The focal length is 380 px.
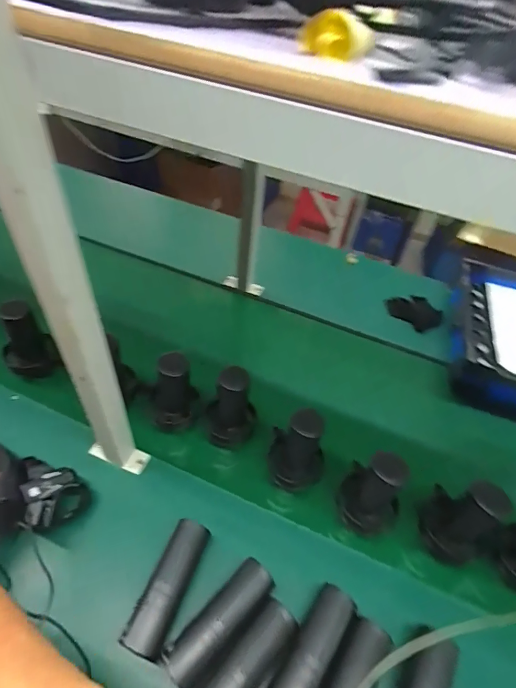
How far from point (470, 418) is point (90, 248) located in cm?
108.6

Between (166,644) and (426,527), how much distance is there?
0.42 m

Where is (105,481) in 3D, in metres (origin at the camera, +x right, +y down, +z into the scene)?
(-0.261, 0.236, 0.661)

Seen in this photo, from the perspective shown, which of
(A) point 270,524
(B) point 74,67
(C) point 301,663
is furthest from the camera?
(A) point 270,524

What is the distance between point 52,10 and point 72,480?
595mm

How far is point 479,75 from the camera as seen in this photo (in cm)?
26.9

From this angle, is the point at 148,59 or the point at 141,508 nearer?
the point at 148,59

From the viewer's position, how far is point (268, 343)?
3.114 feet

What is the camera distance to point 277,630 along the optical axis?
0.50 meters

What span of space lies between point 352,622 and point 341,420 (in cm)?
37.9

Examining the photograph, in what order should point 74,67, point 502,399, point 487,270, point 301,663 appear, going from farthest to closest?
point 487,270 > point 502,399 > point 301,663 > point 74,67

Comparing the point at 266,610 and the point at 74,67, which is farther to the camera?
the point at 266,610

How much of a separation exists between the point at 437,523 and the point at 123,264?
1.05m

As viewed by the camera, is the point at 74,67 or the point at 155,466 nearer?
the point at 74,67

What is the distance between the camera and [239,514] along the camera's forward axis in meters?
0.65

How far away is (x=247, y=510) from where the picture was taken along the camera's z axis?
655 mm

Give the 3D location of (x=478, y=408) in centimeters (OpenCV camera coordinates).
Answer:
(48.5, 14.2, 84.8)

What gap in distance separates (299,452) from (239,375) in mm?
167

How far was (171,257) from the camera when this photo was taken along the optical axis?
4.730 ft

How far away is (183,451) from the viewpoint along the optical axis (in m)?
0.78

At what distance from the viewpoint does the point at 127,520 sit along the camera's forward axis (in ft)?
2.08

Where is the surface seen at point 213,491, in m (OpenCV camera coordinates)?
(-0.076, 0.255, 0.666)

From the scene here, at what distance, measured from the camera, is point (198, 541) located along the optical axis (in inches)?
22.57
